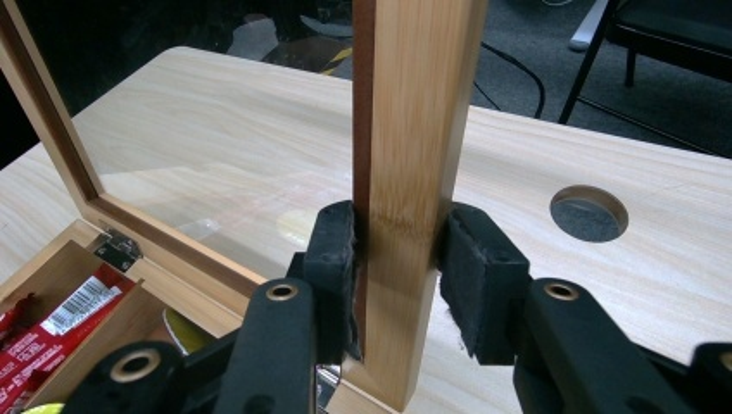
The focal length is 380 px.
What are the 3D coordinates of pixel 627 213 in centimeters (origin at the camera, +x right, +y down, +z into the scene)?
(18.4, 0.5, 26.1)

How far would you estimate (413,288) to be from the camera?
0.09 metres

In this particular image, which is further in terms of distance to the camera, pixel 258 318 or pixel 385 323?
pixel 385 323

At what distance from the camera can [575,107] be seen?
1.19 meters

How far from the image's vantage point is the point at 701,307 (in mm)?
217

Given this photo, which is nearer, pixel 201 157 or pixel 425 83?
pixel 425 83

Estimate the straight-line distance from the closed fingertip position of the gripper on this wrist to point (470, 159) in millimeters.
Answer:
220

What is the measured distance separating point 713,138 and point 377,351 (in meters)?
1.36

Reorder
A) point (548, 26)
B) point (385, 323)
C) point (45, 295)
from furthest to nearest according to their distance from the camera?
point (548, 26) → point (45, 295) → point (385, 323)

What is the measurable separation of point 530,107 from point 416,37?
1.32 m

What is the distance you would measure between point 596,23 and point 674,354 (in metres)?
1.57

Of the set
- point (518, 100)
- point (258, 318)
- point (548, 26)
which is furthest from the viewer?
point (548, 26)

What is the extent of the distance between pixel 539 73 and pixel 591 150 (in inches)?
47.20

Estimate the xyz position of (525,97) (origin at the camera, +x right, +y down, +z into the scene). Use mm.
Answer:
(544, -370, 1267)

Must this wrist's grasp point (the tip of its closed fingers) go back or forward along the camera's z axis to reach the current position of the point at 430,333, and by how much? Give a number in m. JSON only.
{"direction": "forward", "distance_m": 0.120}

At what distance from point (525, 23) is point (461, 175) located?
152.9cm

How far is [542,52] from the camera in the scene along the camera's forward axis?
4.575ft

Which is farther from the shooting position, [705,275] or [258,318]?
[705,275]

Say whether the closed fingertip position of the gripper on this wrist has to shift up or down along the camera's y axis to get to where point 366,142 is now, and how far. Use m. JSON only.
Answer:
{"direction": "up", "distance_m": 0.020}

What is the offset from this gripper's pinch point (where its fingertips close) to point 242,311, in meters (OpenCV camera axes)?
(-0.066, 0.042, 0.061)

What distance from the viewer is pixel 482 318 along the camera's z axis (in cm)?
7.6

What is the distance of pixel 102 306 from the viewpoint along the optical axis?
0.685 ft

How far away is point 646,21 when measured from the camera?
747 mm

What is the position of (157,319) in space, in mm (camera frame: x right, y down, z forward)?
(-118, 65, 212)

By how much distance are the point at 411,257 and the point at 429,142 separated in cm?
3.1

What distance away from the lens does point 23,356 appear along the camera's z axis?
0.19 m

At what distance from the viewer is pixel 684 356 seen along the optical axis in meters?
0.20
